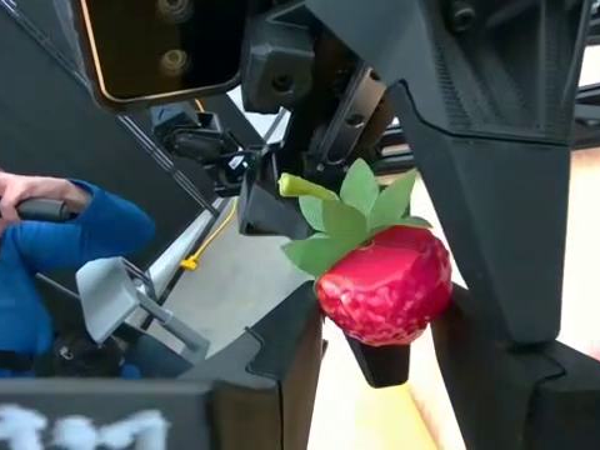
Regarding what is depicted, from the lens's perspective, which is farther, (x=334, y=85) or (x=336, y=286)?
(x=334, y=85)

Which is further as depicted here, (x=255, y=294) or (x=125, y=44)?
(x=255, y=294)

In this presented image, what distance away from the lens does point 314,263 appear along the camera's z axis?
0.102m

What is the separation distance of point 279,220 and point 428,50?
3.51 inches

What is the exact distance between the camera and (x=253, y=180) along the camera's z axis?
165mm

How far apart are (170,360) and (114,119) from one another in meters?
1.547

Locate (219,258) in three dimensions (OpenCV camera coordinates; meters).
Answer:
(-0.398, 0.167, 2.070)

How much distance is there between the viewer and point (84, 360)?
0.769 metres

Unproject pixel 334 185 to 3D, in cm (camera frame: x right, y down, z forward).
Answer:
(1.3, -1.5, 15.2)

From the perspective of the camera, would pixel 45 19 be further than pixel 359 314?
Yes

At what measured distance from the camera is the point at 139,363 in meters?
0.927

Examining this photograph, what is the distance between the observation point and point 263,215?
0.508 ft

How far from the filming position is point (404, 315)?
0.085m

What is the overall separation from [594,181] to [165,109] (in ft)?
1.626

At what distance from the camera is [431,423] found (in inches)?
11.04

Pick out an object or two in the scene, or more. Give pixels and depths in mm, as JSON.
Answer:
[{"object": "red strawberry", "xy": [381, 290], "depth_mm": 85}]

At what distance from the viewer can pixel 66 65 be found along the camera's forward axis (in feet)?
6.269

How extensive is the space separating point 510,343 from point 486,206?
24 mm
